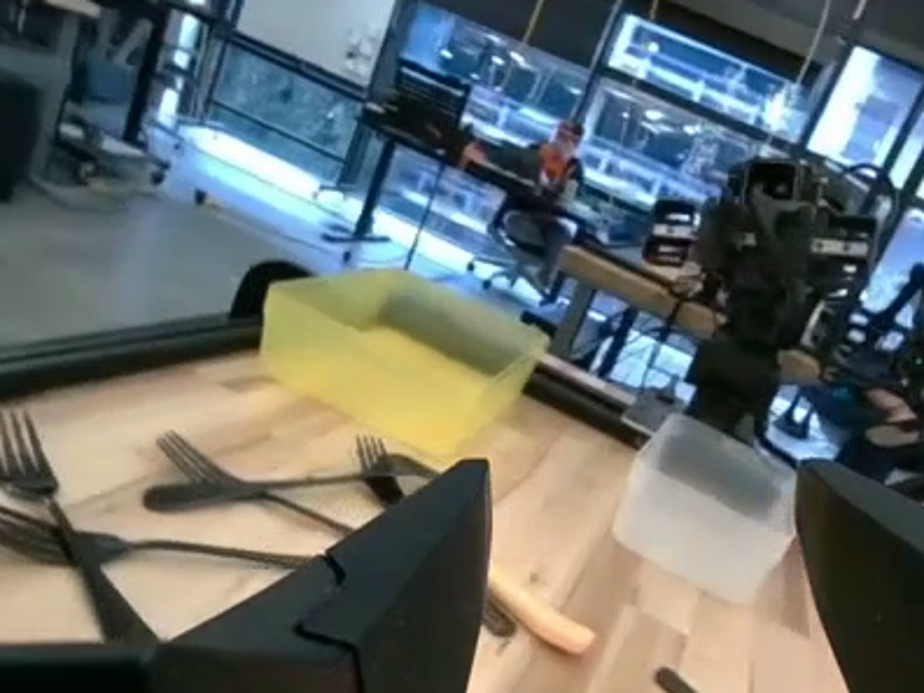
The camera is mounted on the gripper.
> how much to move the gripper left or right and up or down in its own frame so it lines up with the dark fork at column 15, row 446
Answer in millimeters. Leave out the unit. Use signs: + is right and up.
-295, -114
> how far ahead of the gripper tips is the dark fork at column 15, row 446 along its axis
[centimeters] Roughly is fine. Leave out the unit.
24
